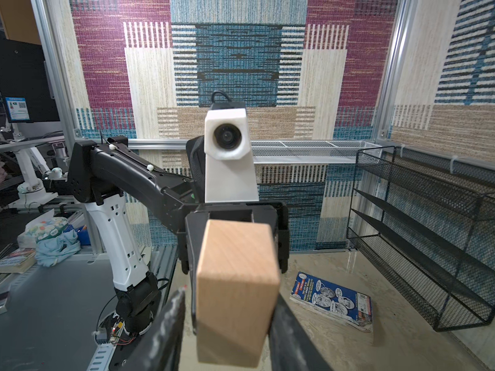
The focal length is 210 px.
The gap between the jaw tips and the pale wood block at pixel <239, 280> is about 3.0 cm.
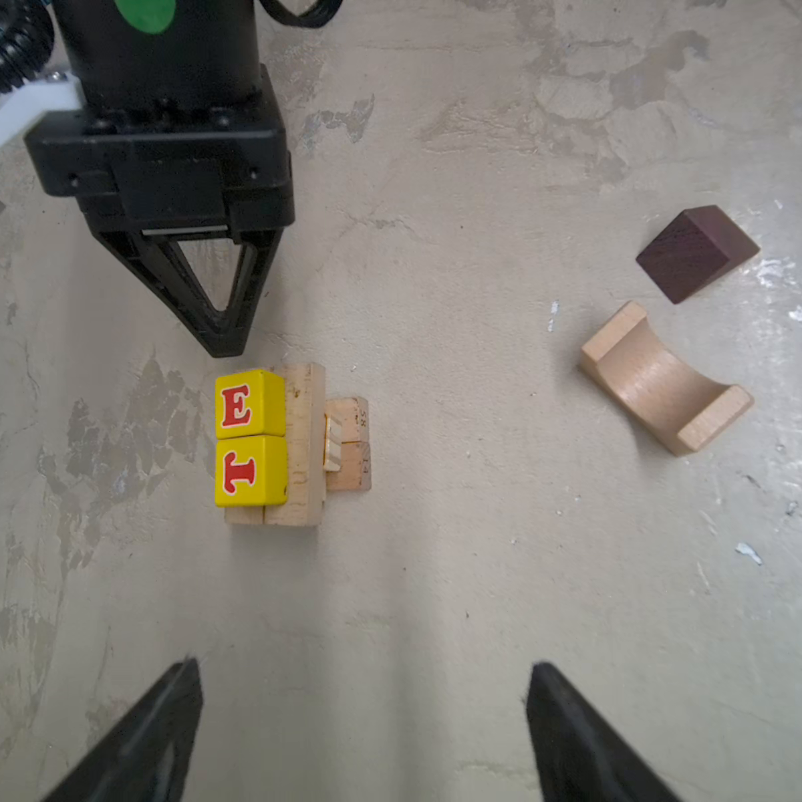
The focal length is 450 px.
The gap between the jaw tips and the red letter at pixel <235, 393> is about 14.4 cm.
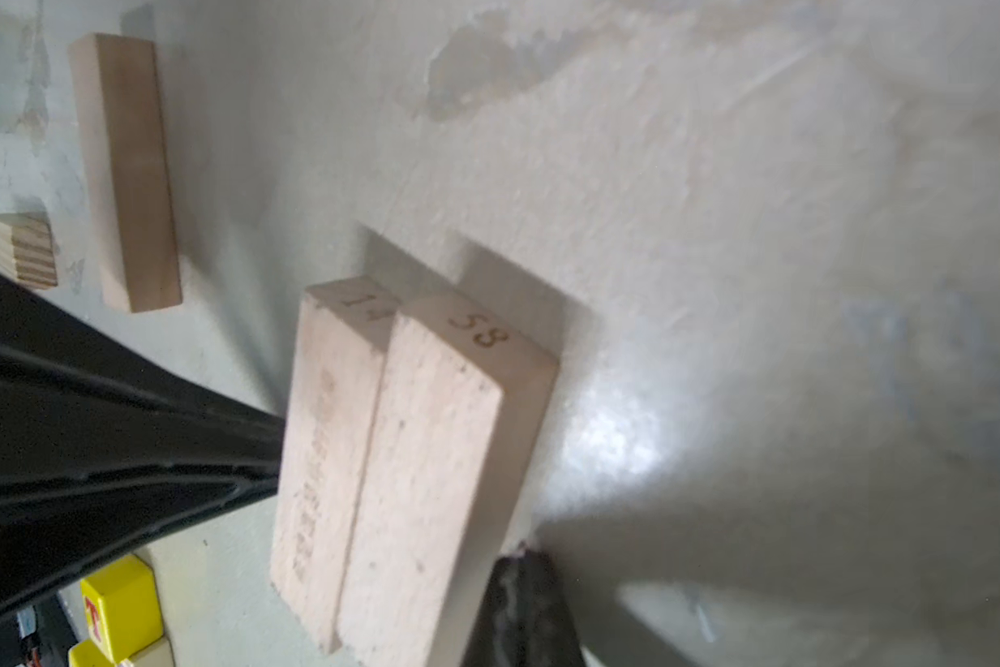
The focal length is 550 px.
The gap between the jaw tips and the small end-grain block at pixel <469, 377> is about 3.9 cm.
